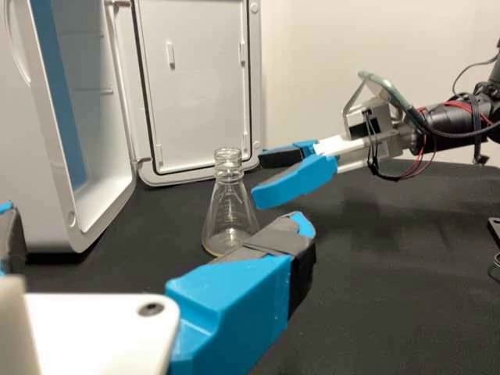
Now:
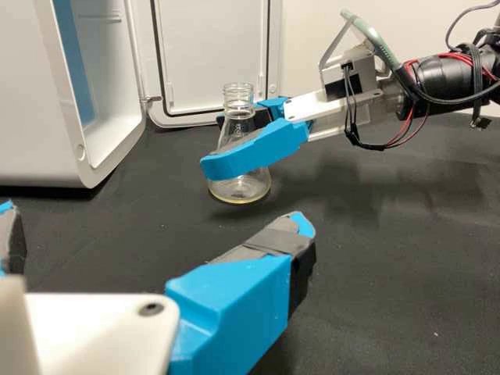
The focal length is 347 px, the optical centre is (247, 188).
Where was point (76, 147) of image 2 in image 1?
[67, 213]
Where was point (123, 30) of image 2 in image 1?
[115, 101]
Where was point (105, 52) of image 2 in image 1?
[97, 120]
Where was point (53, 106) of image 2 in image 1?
[47, 176]
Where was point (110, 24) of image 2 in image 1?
[103, 96]
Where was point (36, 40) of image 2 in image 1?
[33, 118]
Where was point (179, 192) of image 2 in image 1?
[166, 251]
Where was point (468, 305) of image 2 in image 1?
[445, 355]
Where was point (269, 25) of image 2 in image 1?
[251, 90]
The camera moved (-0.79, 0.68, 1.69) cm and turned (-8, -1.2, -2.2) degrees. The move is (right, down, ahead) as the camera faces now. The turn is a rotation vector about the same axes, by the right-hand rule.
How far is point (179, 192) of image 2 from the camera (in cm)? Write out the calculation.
Match in image 1: (166, 251)
Lens distortion: small
Corrected for the turn = (166, 251) rotated by (8, 1.2, 2.2) degrees = (173, 199)
Parallax in y = 199 − 192 = 7 px, too small to triangulate
Estimated depth ≈ 33.1 cm
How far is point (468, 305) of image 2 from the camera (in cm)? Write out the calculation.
Match in image 1: (445, 355)
Lens distortion: too large to triangulate
Estimated depth ≈ 20.7 cm
